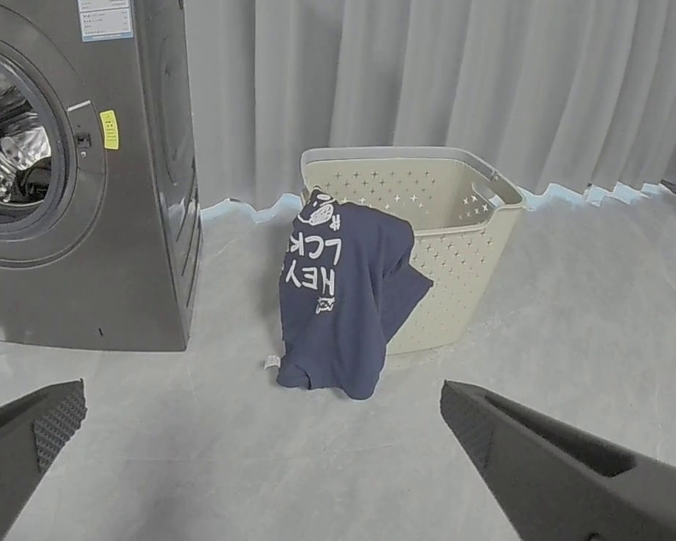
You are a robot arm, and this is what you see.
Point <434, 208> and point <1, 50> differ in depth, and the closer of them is point <1, 50>.
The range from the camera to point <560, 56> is 107.7cm.
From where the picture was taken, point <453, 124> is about 112.5cm away.
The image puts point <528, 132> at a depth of 124.4cm.
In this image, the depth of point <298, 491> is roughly 57.9cm.
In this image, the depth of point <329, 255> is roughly 55.5cm.
